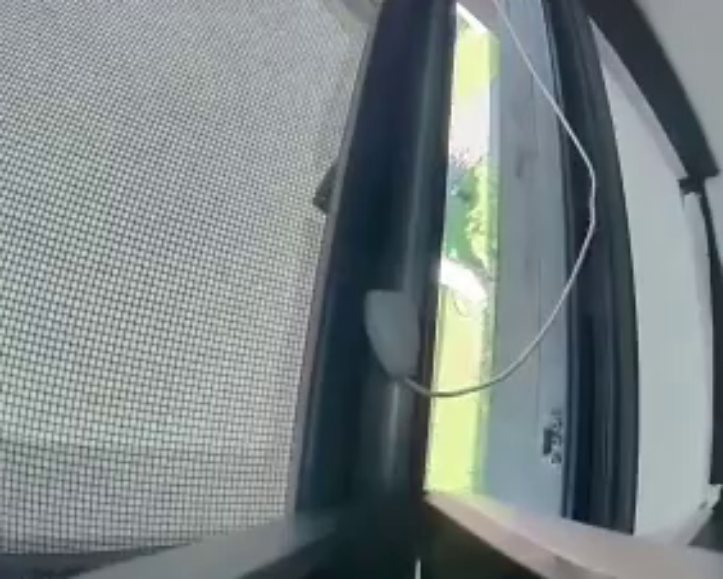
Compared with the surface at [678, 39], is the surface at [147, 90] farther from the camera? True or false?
False.

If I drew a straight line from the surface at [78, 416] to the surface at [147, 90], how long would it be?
Taking depth into account, the surface at [78, 416] and the surface at [147, 90] are 287 mm apart.

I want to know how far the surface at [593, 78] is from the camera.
From where the picture was taken, the surface at [593, 78] is about 287 mm away.

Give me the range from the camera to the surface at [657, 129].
From where the picture was taken, the surface at [657, 129] is about 701 mm away.

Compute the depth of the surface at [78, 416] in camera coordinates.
The camera is separated from the surface at [78, 416] by 265 mm.

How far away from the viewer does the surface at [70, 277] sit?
The depth of the surface at [70, 277] is 274 mm.

